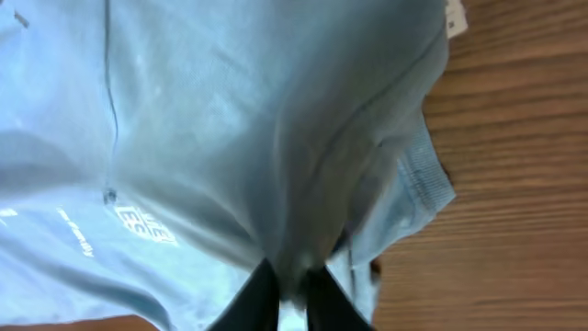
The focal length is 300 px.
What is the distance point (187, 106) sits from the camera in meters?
0.160

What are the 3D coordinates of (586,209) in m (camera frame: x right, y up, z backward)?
(0.154, -0.023, -0.154)

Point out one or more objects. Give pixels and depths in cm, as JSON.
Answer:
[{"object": "small white neck tag", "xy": [455, 17], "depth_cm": 12.1}]

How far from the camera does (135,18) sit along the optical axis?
14.1 cm

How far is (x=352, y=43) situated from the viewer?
0.414 ft

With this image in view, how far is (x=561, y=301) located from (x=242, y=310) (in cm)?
23.3

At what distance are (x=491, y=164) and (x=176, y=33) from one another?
169 mm

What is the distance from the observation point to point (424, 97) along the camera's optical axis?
0.140m

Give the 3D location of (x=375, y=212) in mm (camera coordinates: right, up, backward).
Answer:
(48, -28, -169)

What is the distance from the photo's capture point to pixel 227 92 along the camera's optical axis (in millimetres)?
152

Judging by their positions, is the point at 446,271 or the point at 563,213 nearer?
the point at 563,213

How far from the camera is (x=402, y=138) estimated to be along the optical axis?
14.8cm

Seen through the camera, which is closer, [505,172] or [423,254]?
[505,172]

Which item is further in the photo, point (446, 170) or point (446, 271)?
point (446, 271)

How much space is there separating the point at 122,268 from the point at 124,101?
167 millimetres

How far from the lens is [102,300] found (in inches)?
11.33

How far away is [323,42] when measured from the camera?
13.0 centimetres

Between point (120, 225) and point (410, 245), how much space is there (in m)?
0.212
